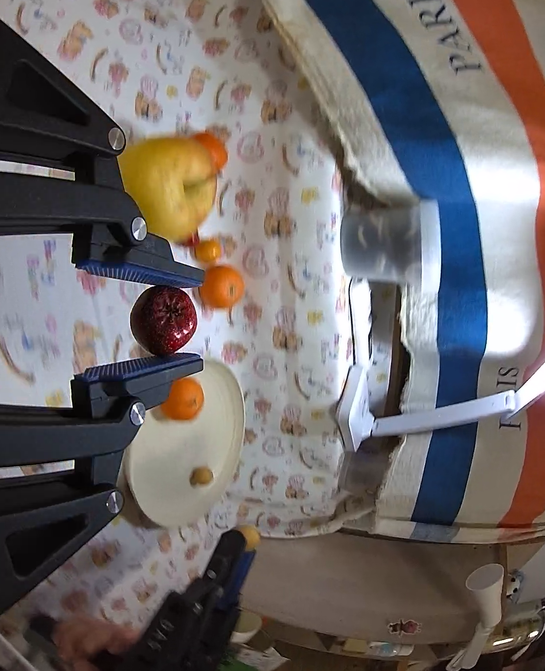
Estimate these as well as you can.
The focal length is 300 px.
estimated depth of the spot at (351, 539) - 43.1 cm
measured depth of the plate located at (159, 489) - 27.2 cm
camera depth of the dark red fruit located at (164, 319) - 10.4 cm
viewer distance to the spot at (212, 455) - 35.8 cm
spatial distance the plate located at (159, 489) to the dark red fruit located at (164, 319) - 25.2 cm
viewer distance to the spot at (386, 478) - 35.7 cm
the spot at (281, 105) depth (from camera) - 25.4 cm
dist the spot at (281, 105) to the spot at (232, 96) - 6.0 cm
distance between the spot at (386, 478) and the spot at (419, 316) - 22.1 cm
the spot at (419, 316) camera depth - 32.8 cm
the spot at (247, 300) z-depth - 35.2 cm
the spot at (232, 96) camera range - 25.9 cm
